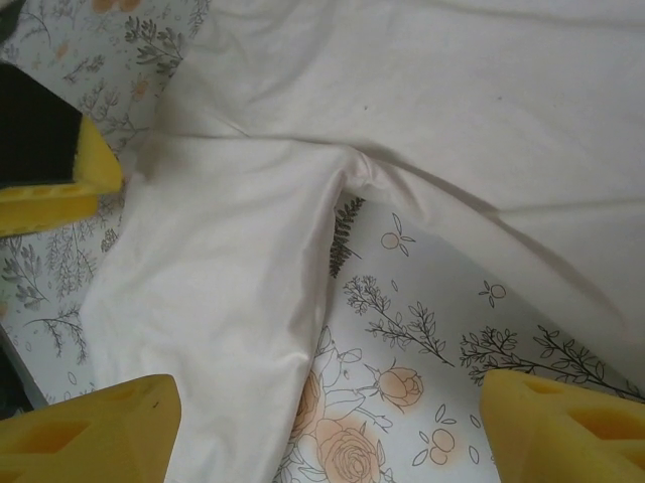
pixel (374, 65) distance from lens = 215 millimeters
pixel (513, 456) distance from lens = 80 millimeters
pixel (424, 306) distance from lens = 173 millimeters
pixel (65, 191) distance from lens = 186 millimeters
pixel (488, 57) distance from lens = 189 millimeters
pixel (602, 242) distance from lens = 151 millimeters
